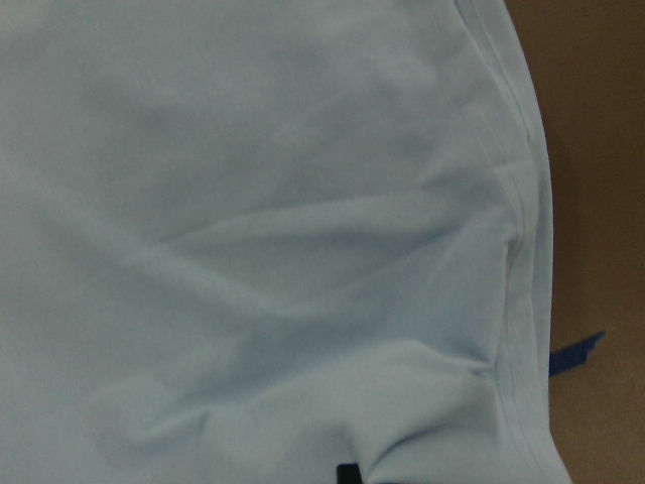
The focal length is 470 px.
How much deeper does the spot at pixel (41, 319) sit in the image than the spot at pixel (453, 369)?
Something like 3.9 cm.
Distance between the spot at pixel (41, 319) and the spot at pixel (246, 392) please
Around 12.1 cm, point to point.
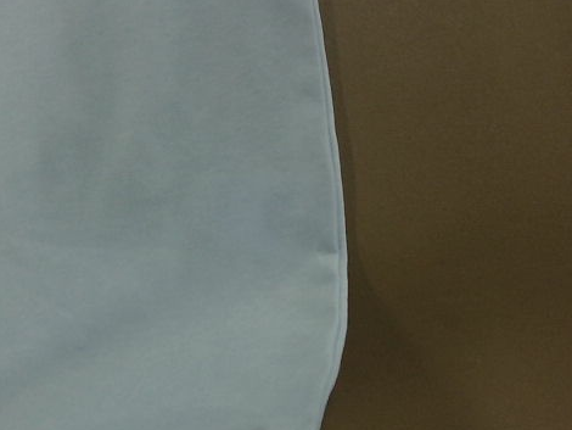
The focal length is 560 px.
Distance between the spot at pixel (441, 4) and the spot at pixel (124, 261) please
Around 15.9 cm, point to point.
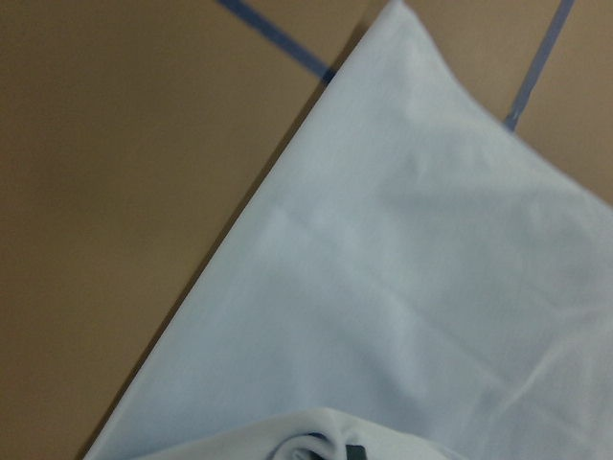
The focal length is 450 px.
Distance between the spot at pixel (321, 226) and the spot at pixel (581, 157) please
Around 21.3 cm, point to point.
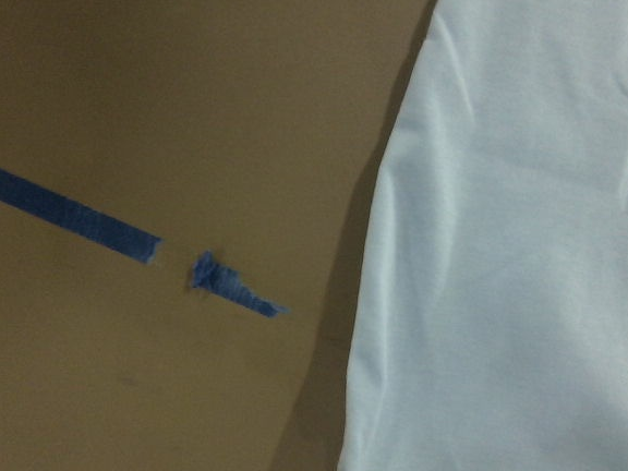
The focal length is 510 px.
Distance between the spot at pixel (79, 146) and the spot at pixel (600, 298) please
Around 18.8 cm, point to point.
